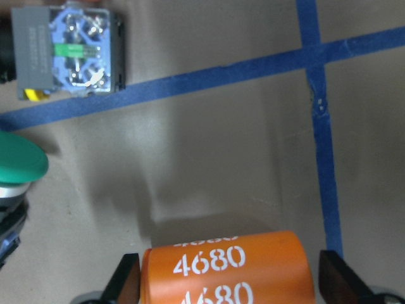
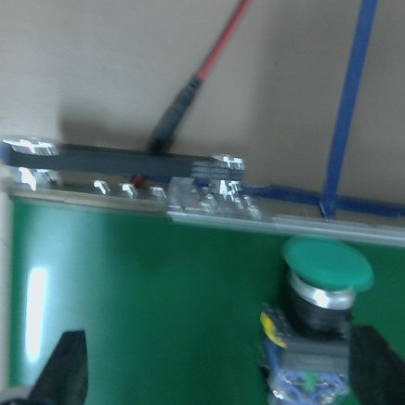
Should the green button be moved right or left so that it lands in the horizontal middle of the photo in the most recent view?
left

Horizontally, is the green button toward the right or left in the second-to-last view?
left

